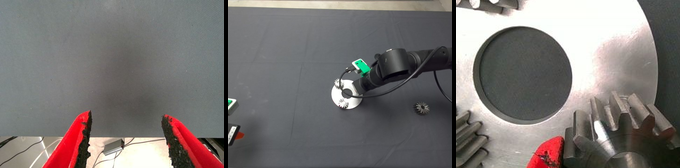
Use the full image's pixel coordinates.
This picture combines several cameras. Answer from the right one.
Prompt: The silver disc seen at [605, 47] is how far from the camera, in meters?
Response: About 0.139 meters

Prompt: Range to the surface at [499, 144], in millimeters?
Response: About 153 millimeters

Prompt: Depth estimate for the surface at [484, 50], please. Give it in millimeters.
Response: About 150 millimeters

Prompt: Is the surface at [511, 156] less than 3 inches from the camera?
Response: No

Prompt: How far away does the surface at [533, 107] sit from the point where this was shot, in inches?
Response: About 6.1 inches

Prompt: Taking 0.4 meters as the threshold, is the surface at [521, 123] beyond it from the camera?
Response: No

